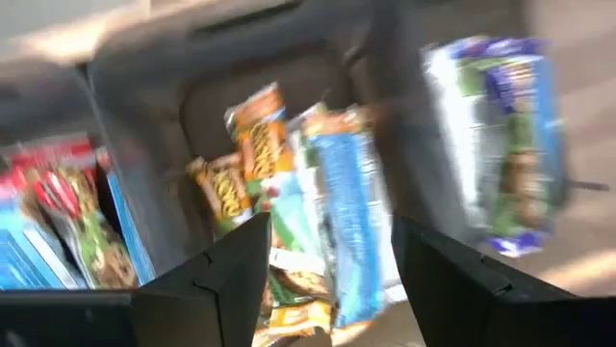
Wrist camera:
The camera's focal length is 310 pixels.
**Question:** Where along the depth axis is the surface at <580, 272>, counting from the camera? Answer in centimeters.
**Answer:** about 24.7cm

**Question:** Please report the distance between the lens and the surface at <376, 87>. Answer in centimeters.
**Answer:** about 21.6cm

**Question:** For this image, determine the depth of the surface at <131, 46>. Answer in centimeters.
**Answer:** about 17.8cm

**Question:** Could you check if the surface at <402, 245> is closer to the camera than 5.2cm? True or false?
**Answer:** false

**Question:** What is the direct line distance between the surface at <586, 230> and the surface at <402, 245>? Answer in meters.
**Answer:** about 0.241m

